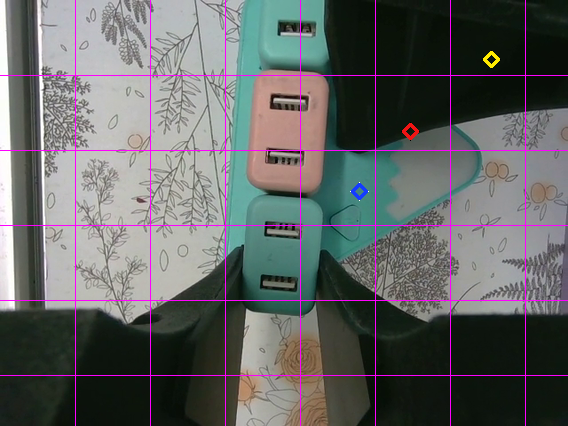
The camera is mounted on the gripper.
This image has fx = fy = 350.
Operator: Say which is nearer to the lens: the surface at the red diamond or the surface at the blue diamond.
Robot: The surface at the red diamond, by the look of it.
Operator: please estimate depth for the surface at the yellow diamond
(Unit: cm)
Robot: Roughly 9 cm from the viewpoint.
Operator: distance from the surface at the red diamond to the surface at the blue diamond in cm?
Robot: Somewhere around 4 cm.
